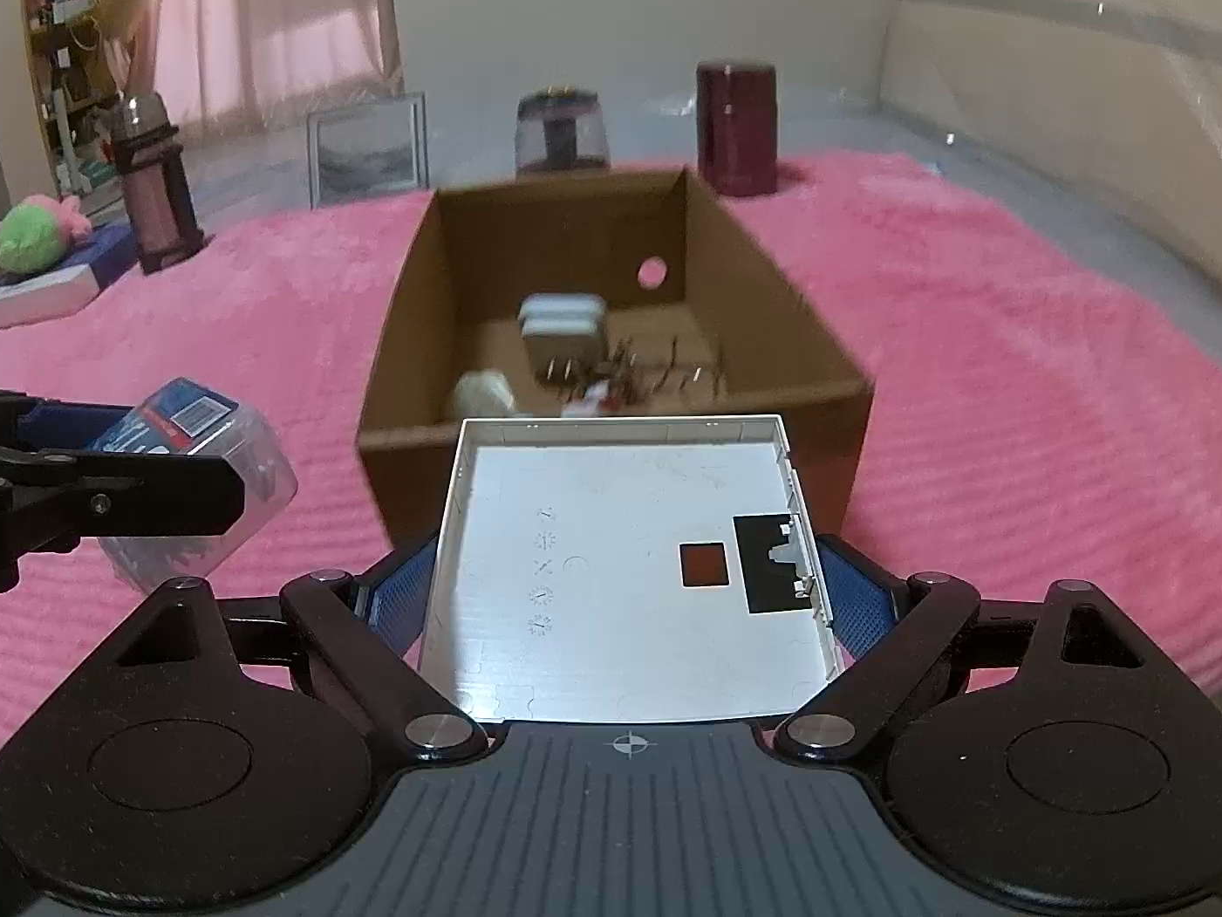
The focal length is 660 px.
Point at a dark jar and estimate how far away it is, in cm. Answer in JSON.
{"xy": [560, 130], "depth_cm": 79.2}
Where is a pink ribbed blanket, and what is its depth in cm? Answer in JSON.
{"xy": [1024, 343], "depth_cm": 51.1}
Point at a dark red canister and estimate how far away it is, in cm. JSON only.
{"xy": [736, 126], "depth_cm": 81.0}
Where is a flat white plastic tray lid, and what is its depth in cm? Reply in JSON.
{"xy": [621, 570], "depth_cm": 13.2}
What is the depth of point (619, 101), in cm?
150.5
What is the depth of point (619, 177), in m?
0.523
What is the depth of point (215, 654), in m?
0.062
